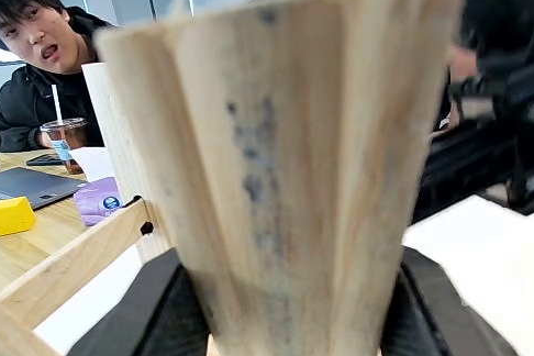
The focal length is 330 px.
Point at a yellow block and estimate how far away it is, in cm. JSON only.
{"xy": [9, 217], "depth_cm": 47.3}
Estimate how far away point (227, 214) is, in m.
0.06
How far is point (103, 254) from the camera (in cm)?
20.9
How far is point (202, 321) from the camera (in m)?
0.08
